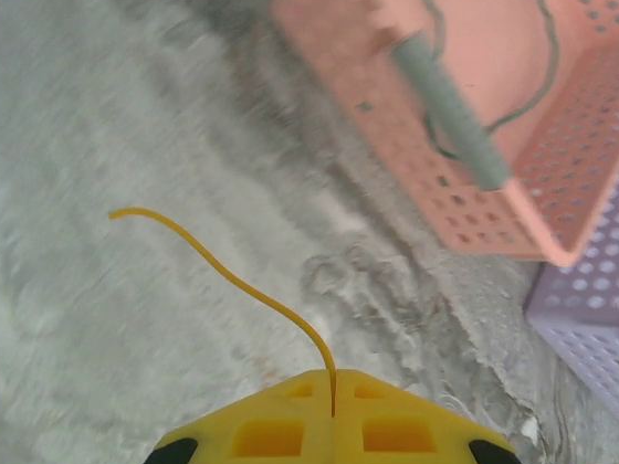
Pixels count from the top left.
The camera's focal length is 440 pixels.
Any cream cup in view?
No
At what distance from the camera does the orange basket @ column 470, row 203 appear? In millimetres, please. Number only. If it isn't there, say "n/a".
231
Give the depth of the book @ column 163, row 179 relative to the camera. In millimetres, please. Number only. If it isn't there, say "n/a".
n/a
